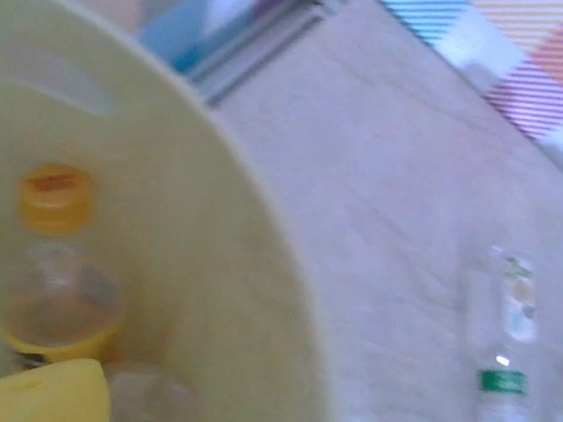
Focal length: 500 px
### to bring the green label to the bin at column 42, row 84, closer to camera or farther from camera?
closer

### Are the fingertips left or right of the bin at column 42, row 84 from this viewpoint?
right

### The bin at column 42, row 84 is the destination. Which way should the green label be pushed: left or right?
left

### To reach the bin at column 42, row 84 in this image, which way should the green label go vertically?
up

